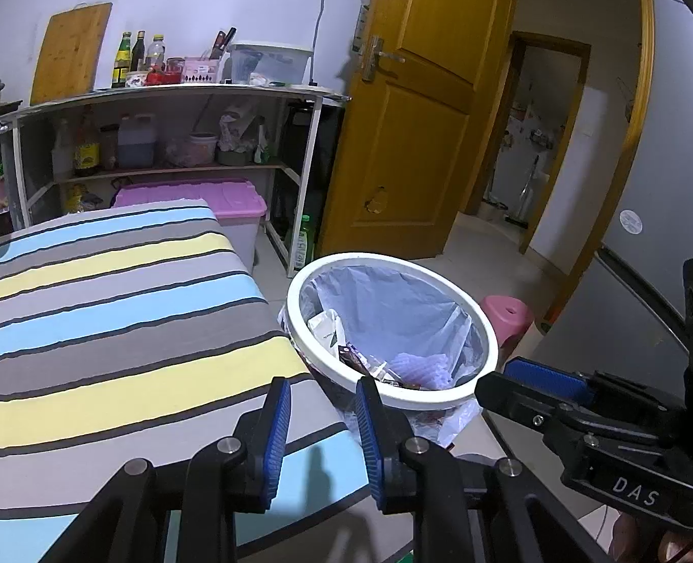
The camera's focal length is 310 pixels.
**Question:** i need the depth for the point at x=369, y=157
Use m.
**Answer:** The camera is 1.15 m from the point at x=369, y=157.

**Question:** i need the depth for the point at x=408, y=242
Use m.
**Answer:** The camera is 1.56 m from the point at x=408, y=242.

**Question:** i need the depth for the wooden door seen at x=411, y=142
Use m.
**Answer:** The camera is 1.21 m from the wooden door seen at x=411, y=142.

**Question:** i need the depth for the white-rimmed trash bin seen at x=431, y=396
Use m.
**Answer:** The camera is 0.24 m from the white-rimmed trash bin seen at x=431, y=396.

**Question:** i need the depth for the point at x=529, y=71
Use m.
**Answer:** The camera is 2.20 m from the point at x=529, y=71.

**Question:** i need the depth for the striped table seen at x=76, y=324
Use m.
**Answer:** The camera is 0.21 m from the striped table seen at x=76, y=324.

